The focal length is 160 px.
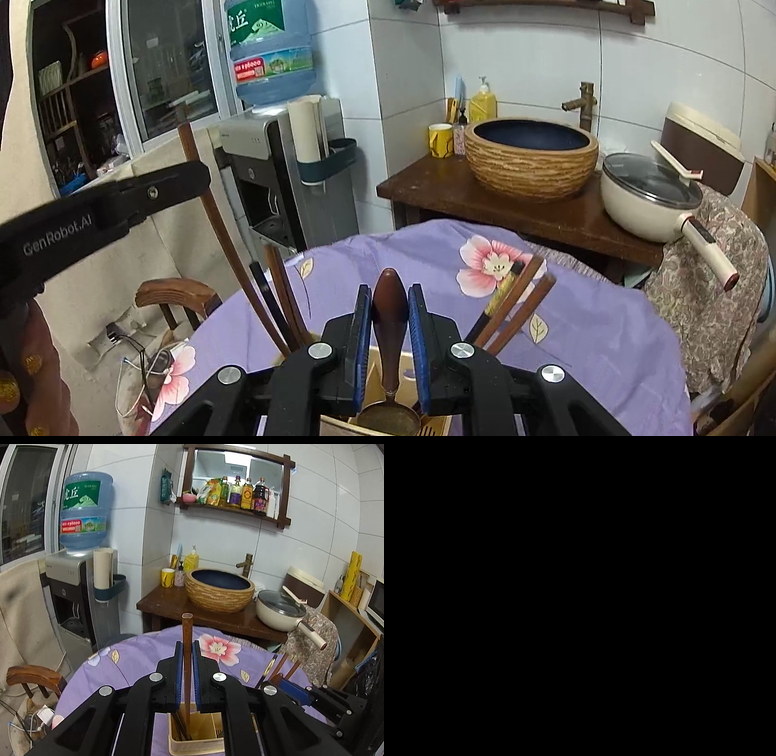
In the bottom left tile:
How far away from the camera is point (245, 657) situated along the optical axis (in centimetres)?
53.5

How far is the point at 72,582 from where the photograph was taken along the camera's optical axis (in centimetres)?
57.8

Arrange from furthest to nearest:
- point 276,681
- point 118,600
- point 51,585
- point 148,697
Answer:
point 118,600
point 51,585
point 276,681
point 148,697

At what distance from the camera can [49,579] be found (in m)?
0.627

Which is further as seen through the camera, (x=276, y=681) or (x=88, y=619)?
(x=88, y=619)

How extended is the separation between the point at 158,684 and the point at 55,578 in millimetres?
851

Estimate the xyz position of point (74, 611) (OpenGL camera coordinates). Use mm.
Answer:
(-603, -53, -684)

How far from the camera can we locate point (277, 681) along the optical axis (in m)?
0.153

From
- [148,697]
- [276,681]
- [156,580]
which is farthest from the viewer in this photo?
[156,580]

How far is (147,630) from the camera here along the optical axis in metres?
1.006

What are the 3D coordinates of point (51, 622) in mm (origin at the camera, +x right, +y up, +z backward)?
(-850, -132, -718)

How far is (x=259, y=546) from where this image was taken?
1003 millimetres

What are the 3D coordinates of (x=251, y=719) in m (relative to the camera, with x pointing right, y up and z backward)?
(0.025, -0.048, -0.050)

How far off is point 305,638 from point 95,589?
104.0 cm

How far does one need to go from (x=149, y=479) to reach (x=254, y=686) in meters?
0.951

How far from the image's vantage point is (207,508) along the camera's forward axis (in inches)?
38.74

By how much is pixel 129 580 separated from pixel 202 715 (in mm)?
781

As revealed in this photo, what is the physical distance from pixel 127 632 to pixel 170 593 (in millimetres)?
391

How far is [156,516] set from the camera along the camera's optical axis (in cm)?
79.6

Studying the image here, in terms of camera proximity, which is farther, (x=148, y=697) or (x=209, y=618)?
(x=209, y=618)

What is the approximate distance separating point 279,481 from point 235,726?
50.28 inches

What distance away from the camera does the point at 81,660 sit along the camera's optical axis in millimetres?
809
